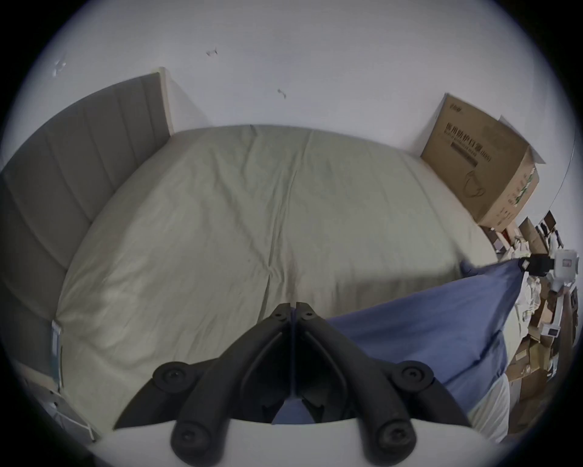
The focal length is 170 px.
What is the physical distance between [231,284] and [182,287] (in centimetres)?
8.5

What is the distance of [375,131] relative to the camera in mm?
766

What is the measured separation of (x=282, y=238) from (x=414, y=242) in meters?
0.321

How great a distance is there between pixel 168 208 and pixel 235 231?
19.6cm

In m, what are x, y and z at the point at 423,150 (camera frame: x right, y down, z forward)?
(0.859, -0.545, 0.823)

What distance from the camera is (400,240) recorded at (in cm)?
35.4

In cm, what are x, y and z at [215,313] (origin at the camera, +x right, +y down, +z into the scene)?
(-11.3, 11.7, 22.4)

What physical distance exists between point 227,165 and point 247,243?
29.4 cm

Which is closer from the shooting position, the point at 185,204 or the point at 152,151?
the point at 185,204

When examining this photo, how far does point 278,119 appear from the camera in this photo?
729 millimetres

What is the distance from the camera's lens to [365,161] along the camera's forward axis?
59.2 cm

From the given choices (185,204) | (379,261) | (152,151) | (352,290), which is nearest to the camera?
(352,290)

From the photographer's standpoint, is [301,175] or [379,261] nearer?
[379,261]

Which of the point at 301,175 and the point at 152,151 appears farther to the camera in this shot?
the point at 152,151

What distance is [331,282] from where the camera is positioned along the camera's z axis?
0.277m

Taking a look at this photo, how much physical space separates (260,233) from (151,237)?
0.797ft

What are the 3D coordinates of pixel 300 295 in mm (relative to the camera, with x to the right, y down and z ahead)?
(13, 96, 257)

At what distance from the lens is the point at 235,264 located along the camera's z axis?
278 mm

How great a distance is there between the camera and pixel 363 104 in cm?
65.5

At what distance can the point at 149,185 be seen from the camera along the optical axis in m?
0.399

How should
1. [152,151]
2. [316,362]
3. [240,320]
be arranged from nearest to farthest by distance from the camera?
[316,362] < [240,320] < [152,151]

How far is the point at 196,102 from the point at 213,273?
86.4 centimetres

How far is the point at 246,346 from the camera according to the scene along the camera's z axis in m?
0.064
